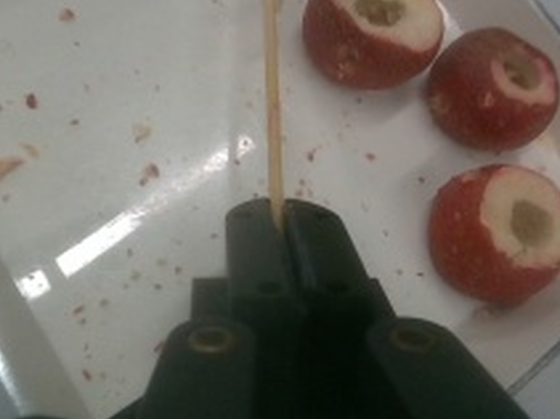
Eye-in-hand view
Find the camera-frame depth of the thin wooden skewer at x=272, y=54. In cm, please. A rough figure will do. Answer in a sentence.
The range from the camera to the thin wooden skewer at x=272, y=54 is 14 centimeters.
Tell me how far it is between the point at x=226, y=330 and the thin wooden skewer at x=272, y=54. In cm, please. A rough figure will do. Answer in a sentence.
Going straight from the point at x=226, y=330 to the thin wooden skewer at x=272, y=54 covers 9 centimeters.
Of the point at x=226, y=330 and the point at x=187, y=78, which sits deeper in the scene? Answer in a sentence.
Comparing how far the point at x=226, y=330 and the point at x=187, y=78 are from the camera, the farther is the point at x=187, y=78.
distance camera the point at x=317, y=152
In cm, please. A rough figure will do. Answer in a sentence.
From where the picture was taken, the point at x=317, y=152 is about 14 centimeters away.
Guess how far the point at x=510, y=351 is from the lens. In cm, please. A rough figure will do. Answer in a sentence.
The point at x=510, y=351 has a depth from the camera of 13 centimeters.
